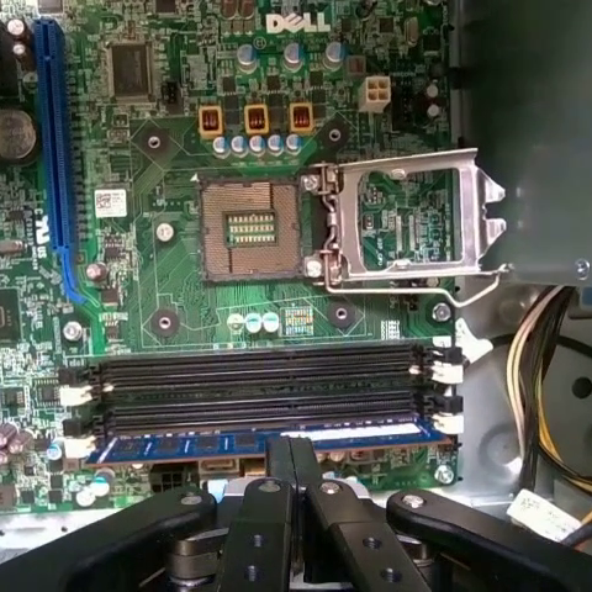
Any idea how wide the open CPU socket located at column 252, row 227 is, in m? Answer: 0.054 m
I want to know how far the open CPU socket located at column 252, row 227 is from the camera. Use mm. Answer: 205 mm
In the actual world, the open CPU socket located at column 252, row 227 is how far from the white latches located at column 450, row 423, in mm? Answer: 114 mm
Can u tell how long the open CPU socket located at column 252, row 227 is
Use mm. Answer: 117 mm
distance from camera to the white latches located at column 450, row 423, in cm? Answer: 19.6 cm
